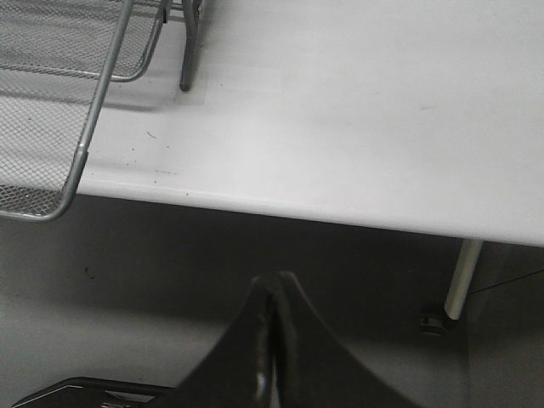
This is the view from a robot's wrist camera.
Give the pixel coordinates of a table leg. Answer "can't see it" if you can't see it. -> (463, 276)
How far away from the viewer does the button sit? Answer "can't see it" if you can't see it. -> can't see it
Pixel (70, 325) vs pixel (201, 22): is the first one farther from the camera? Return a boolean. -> true
